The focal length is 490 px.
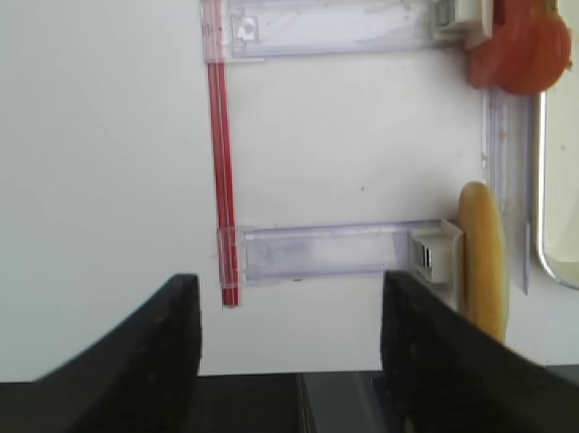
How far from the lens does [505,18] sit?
0.777 ft

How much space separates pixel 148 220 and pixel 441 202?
18.4 centimetres

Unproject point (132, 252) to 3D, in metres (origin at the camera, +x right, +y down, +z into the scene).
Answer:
(-0.100, 0.023, 0.317)

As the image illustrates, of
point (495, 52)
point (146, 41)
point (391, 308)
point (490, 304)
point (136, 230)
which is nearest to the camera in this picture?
point (391, 308)

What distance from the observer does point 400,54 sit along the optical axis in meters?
0.293

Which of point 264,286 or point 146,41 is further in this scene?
point 264,286

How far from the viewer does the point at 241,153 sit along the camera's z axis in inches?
12.01

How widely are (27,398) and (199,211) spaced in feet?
0.808

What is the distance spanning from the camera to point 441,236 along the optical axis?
28.9cm

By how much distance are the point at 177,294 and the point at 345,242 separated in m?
0.220

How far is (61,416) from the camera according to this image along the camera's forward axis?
0.063 m

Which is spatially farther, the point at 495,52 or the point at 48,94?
the point at 48,94

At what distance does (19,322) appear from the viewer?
326mm

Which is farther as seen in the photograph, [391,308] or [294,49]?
[294,49]

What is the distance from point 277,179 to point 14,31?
18.0 cm

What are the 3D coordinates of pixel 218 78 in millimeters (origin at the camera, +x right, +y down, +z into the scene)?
(-43, -84, 296)

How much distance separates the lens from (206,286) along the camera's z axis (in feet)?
1.054

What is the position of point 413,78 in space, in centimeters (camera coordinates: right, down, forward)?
(7.5, -8.4, 29.6)

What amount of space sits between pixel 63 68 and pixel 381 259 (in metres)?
0.228

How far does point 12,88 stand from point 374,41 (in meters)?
0.220

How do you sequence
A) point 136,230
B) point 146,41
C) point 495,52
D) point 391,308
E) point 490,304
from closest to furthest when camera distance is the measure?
point 391,308 < point 490,304 < point 495,52 < point 146,41 < point 136,230

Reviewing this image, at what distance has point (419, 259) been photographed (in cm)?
29.6

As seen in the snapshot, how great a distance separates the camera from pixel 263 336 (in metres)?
0.327
